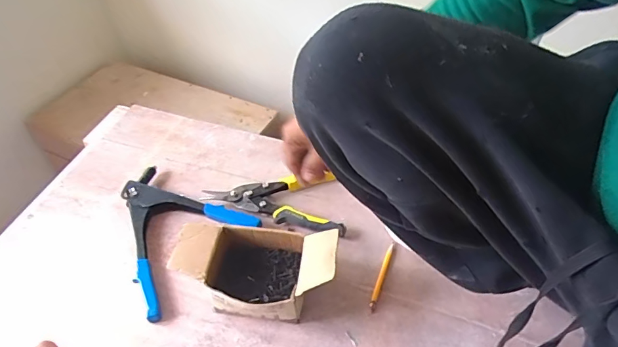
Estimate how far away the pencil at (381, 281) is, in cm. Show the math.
Edge pixels: (393, 242), (370, 311)
Actual span parallel to the image plane ≈ 10.8 cm
Span in the image = √((393 - 370)² + (311 - 242)²) = 73 px
Focal length ≈ 430 px
Depth = focal length × actual span / span in the image = 430 × 10.8 / 73 = 63.6 cm
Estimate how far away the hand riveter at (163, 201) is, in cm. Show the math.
Edge pixels: (147, 321), (258, 218)
Actual span parallel to the image plane ≈ 24.5 cm
Span in the image = √((258 - 147)² + (321 - 218)²) = 151 px
Depth = focal length × actual span / span in the image = 430 × 24.5 / 151 = 69.8 cm
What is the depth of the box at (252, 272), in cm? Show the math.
Edge pixels: (166, 264), (335, 275)
Actual span parallel to the image plane ≈ 23.3 cm
Span in the image = √((335 - 166)² + (275 - 264)²) = 169 px
Depth = focal length × actual span / span in the image = 430 × 23.3 / 169 = 59.3 cm
